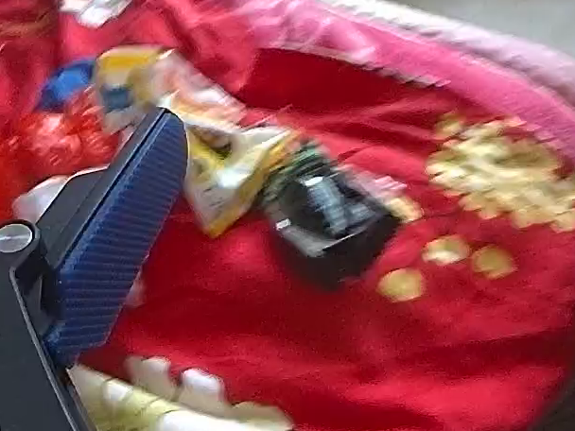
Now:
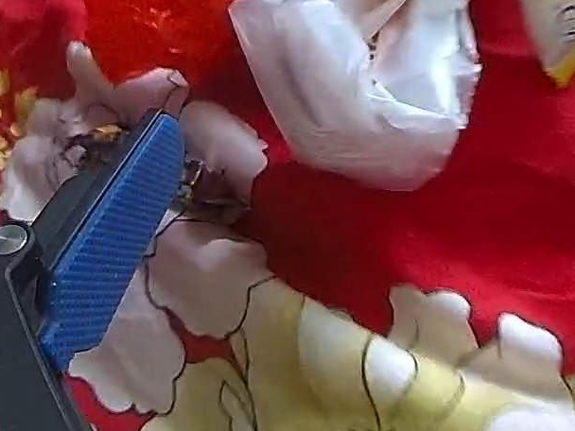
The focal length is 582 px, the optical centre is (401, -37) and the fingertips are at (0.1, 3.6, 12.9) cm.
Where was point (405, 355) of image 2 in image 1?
[125, 387]
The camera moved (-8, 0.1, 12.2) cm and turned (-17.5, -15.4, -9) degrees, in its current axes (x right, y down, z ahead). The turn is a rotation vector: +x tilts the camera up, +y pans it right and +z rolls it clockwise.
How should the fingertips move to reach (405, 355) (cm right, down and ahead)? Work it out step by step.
Match in image 1: (125, 387)
Lens distortion: too large to triangulate
Estimated depth: about 11.6 cm
Right of the camera: about 0.1 cm
Down from the camera: about 9.4 cm
Offset = (right, down, depth) - fingertips = (0.1, 9.4, 11.6) - (0.1, 3.6, 12.9) = (0.0, 5.8, -1.3) cm
If I closed now, would that point be between the fingertips? no
